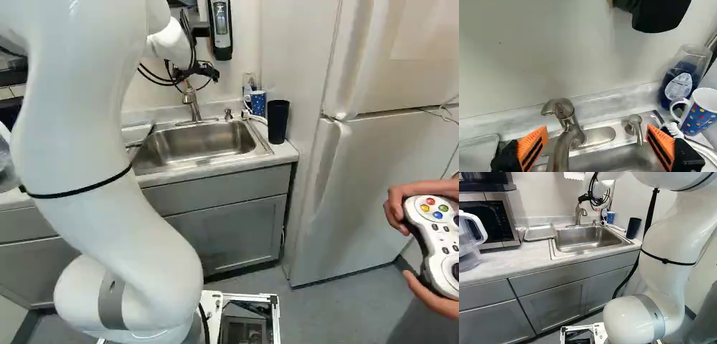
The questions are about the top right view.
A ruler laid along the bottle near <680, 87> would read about 211 millimeters.
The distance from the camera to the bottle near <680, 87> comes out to 357 millimeters.
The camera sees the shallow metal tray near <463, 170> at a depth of 378 millimeters.
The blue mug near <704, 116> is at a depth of 313 millimeters.
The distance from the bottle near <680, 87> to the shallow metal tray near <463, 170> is 715 millimeters.
